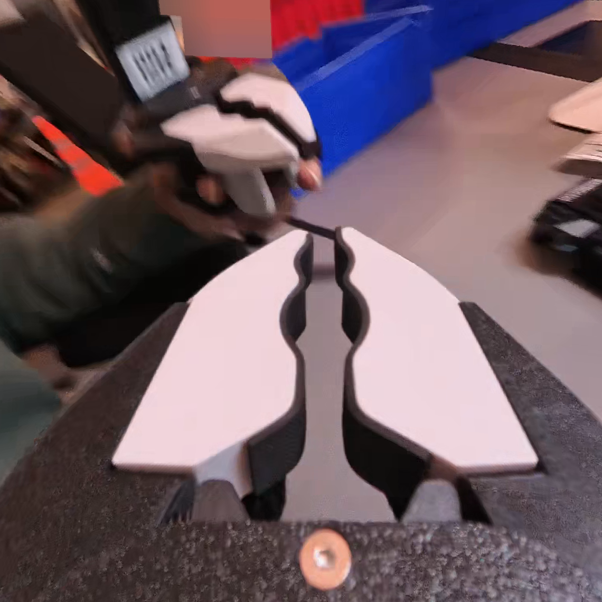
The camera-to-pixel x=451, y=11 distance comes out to 0.53 meters.
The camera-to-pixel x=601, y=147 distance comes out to 0.30 meters.
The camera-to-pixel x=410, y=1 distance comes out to 0.67 meters.
